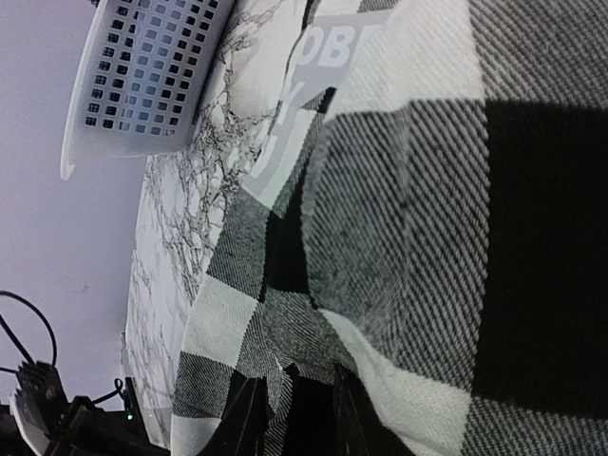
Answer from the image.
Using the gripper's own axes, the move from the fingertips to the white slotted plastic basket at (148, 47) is eleven centimetres to the left, twelve centimetres up and eighteen centimetres forward.
